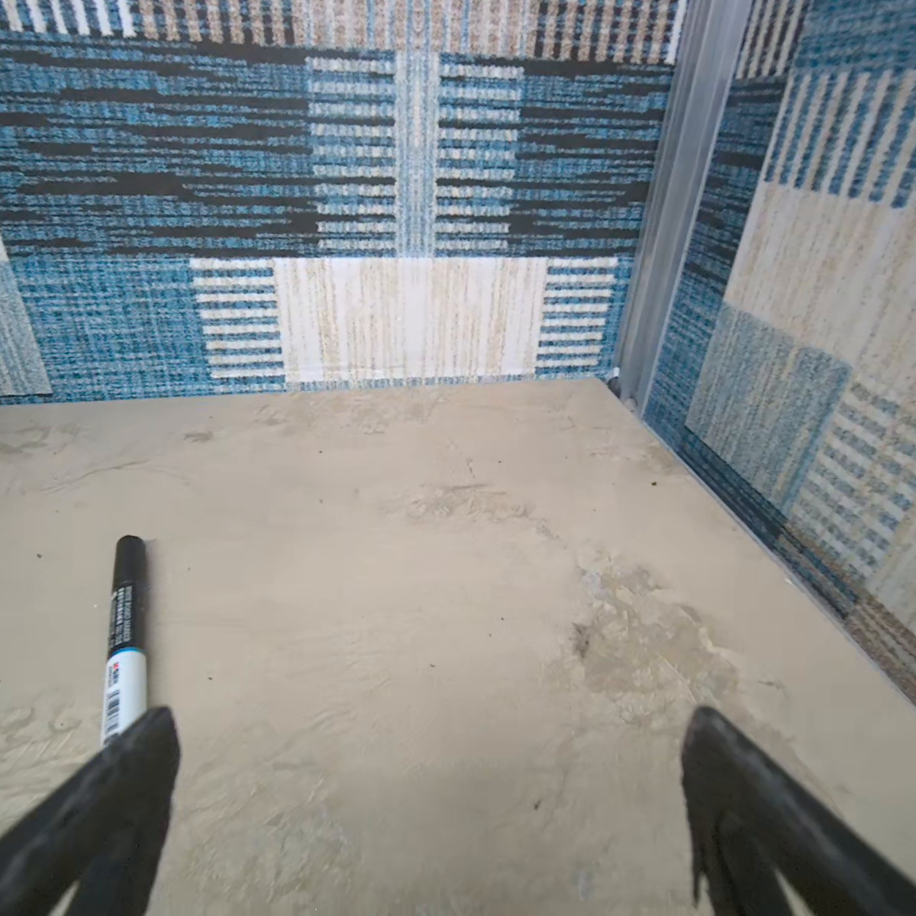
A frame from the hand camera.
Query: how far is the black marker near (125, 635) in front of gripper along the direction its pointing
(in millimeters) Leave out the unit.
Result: 119
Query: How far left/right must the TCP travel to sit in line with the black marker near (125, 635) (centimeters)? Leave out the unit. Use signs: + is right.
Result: -14.7
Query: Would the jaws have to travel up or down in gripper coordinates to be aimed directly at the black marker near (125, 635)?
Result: down
